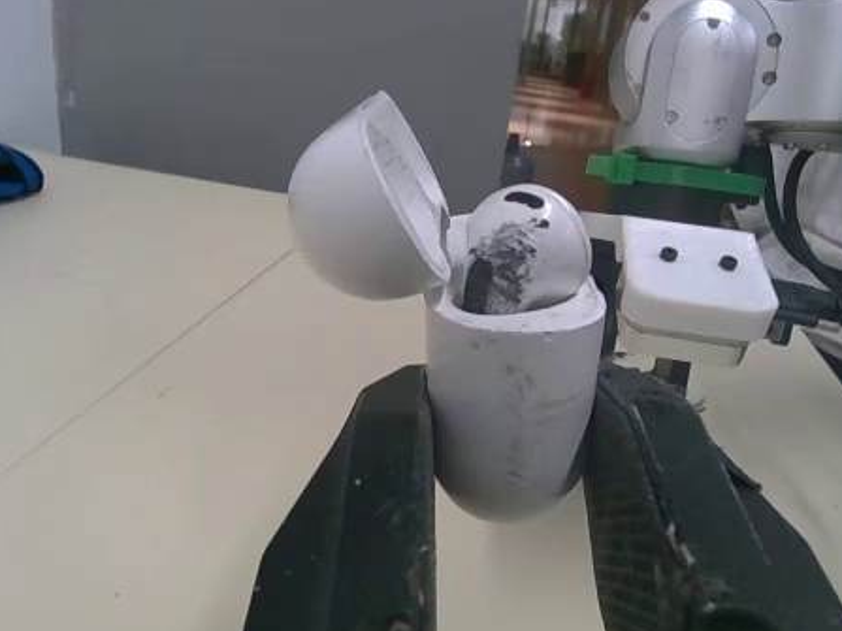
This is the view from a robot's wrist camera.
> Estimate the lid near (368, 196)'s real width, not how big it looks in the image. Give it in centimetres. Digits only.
1.7
